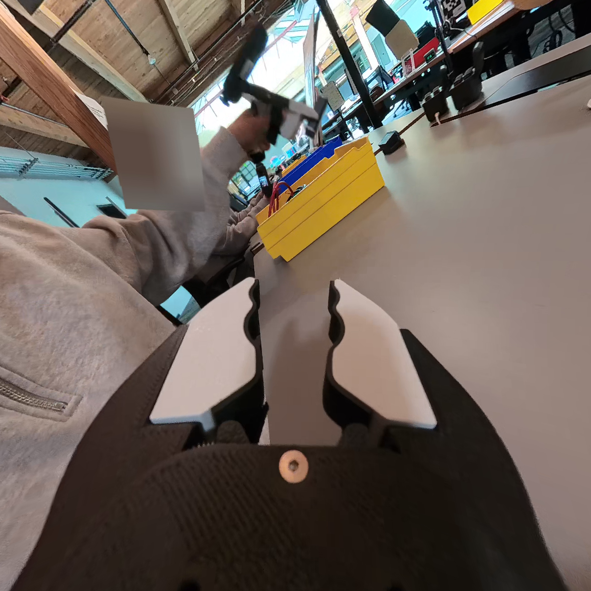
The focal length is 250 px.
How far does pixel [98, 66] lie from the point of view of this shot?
In camera coordinates, pixel [98, 66] has a depth of 326.2 cm.

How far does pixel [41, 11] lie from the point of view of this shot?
In camera coordinates, pixel [41, 11] has a depth of 230.9 cm.

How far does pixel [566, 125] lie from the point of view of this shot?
In camera coordinates, pixel [566, 125] has a depth of 28.7 cm.

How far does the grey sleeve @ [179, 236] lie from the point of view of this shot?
In camera coordinates, the grey sleeve @ [179, 236] has a depth of 47.6 cm.

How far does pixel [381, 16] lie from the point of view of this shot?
In camera coordinates, pixel [381, 16] has a depth of 201.9 cm.

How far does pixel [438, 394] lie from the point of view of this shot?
In camera coordinates, pixel [438, 394] has a depth of 7.0 cm.

